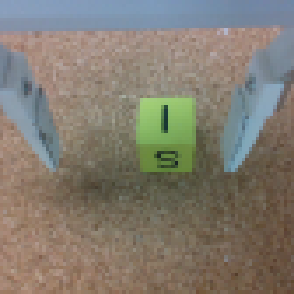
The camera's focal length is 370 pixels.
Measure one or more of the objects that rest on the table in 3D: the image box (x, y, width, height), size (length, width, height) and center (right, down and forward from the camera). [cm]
- yellow-green letter cube: [136, 98, 60, 74]; [3.5, 3.4, 3.5]; [1.3, -0.6, 23.1] cm

